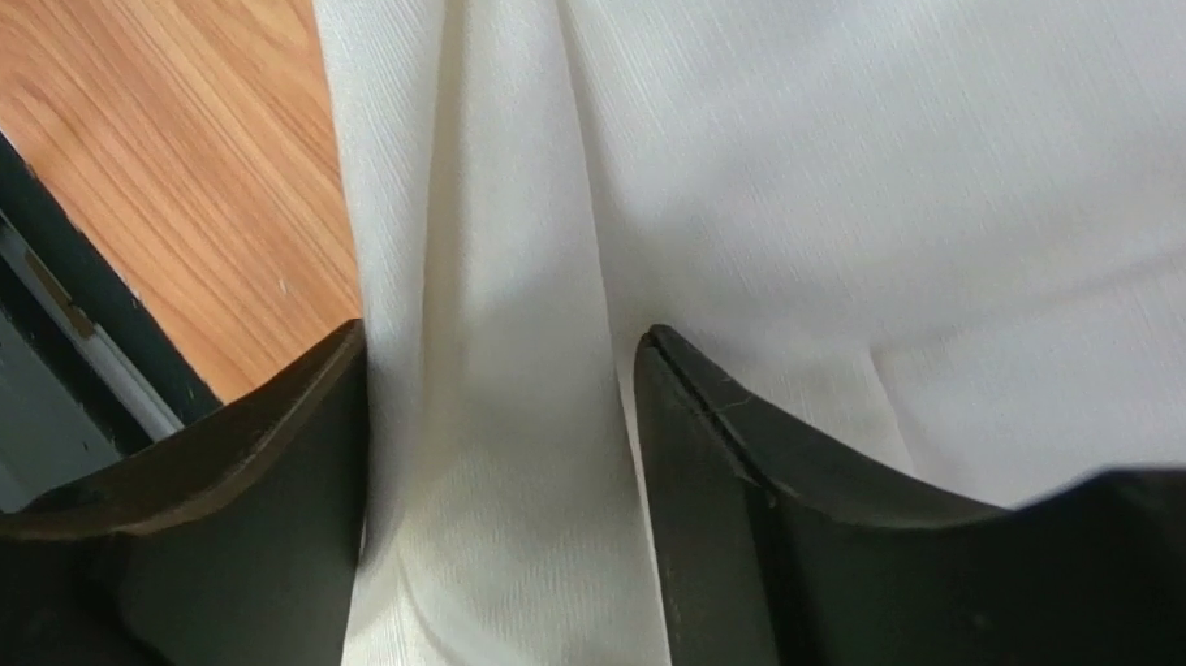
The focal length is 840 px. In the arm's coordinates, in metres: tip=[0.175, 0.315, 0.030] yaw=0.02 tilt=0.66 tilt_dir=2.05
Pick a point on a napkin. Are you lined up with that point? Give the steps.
Napkin: pixel (960, 70)
Where the gripper would land if lowered straight down: (505, 339)
Error right in the picture ≈ 0.068 m
Error up in the picture ≈ 0.048 m
Picture right, in the arm's axes = (cos(yaw), sin(yaw)) = (cos(0.02), sin(0.02)) = (1.000, 0.020)
Picture up, in the arm's axes = (-sin(yaw), cos(yaw)) = (-0.020, 1.000)
Move = error right × picture right + error up × picture up = 0.068 × (1.000, 0.020) + 0.048 × (-0.020, 1.000) = (0.067, 0.049) m
Target = tip + move = (0.175, 0.315) + (0.067, 0.049) = (0.242, 0.364) m
Distance to move = √(0.067² + 0.049²) = 0.083 m
Lined up (within 0.02 m)? 0.083 ≥ 0.02, so no
